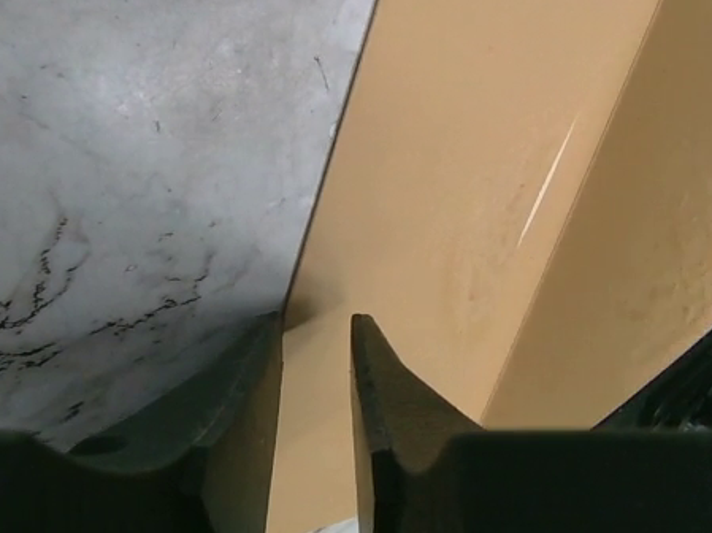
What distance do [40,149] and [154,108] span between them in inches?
0.80

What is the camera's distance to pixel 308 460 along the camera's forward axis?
7.39 inches

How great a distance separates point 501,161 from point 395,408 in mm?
109

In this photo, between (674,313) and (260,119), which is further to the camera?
(674,313)

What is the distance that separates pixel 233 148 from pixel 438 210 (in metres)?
0.068

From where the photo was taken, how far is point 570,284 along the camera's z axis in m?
0.218

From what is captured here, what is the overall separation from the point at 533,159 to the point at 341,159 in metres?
0.074

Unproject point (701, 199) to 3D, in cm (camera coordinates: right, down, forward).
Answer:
(11.2, -2.2, 20.2)

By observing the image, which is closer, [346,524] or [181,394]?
[181,394]

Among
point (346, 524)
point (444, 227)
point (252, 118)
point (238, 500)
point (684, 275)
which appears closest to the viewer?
point (238, 500)

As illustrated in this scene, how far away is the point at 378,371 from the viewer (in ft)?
0.346

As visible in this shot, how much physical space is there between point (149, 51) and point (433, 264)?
0.103 meters

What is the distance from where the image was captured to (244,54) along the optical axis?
11.4cm

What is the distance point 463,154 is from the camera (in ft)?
0.547

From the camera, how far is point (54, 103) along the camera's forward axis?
3.82 inches

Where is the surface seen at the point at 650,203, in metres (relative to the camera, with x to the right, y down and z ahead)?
(0.098, -0.021, 0.207)

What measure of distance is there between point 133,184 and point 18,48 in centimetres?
3.0

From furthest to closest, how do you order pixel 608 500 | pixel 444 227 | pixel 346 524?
1. pixel 346 524
2. pixel 444 227
3. pixel 608 500

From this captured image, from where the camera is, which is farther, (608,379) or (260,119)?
(608,379)

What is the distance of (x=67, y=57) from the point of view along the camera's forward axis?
95 millimetres

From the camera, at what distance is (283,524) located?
0.194 meters

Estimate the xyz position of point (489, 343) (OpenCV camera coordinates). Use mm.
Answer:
(47, 27, 220)

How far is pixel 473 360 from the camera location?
0.219 metres
